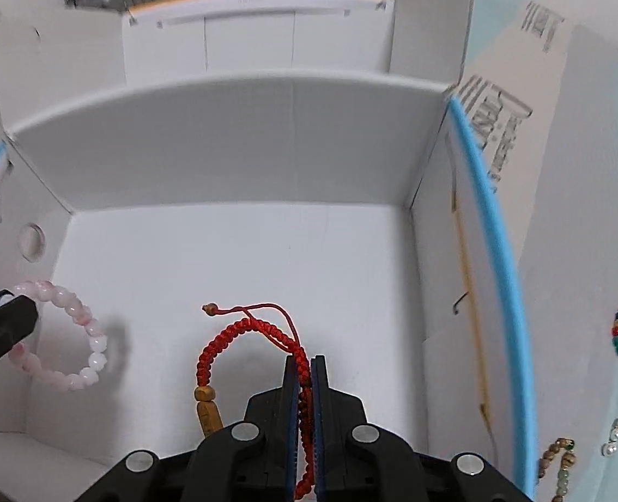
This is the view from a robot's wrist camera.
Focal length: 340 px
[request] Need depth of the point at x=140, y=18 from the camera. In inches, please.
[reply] It's about 13 in away.
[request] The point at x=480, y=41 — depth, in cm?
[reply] Close to 46 cm.
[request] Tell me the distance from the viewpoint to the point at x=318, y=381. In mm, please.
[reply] 101 mm.
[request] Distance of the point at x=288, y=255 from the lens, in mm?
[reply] It's 251 mm away.
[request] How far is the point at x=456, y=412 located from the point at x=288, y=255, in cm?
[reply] Around 16 cm.
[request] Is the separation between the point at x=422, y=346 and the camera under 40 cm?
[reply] Yes.
